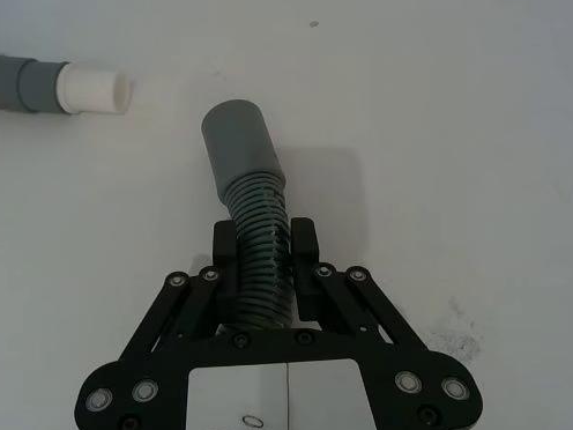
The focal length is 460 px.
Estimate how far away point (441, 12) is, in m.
0.215
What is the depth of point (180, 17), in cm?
23.4
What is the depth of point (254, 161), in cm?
17.4
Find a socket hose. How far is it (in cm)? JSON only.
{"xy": [254, 202], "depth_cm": 16.9}
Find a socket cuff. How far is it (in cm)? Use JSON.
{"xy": [235, 143], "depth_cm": 17.7}
